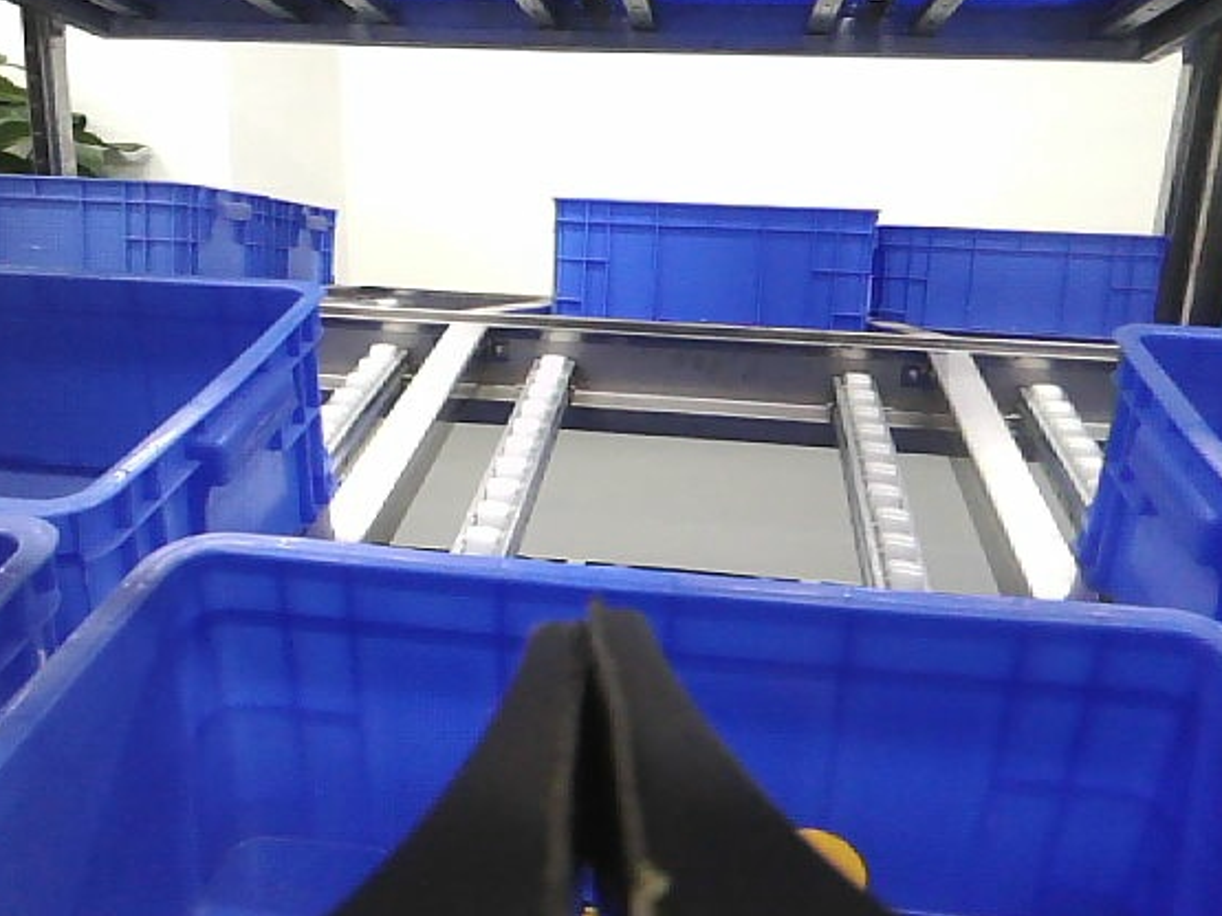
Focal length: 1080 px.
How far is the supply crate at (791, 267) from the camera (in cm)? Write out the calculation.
Actual size ≈ 38.9 cm
Edges: (558, 257), (870, 270)
Size in pixels = √((870 - 558)² + (270 - 257)²) = 312 px
Depth = focal length · actual size / size in pixels = 1080 · 38.9 / 312 = 134.7 cm
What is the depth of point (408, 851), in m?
0.07
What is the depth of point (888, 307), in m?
1.60
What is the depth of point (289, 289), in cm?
73.3
